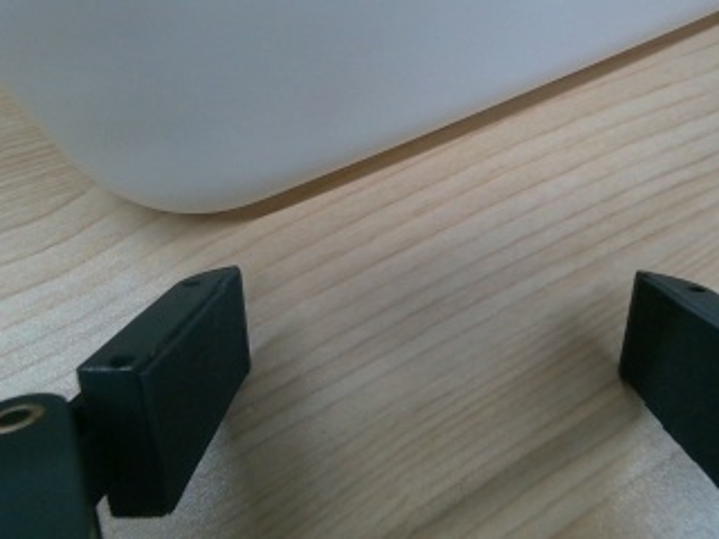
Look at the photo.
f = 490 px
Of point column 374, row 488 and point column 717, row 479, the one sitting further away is point column 374, row 488.
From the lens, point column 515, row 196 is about 0.125 m away.
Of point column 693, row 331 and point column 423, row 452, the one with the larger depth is point column 423, row 452.
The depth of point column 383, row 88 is 0.105 m.
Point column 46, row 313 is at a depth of 0.115 m.
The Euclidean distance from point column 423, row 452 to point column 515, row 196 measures 0.068 m.
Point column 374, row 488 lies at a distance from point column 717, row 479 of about 0.058 m.
